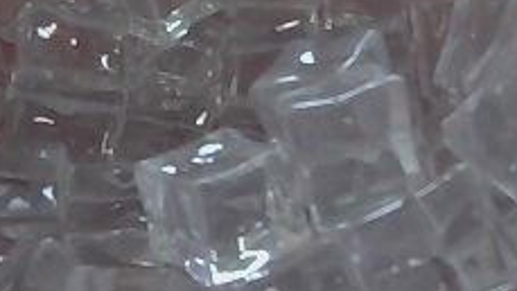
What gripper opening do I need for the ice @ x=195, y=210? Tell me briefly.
1.1 in, roughly.
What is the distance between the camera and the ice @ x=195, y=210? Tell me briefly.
It's roughly 7.8 in from the lens.
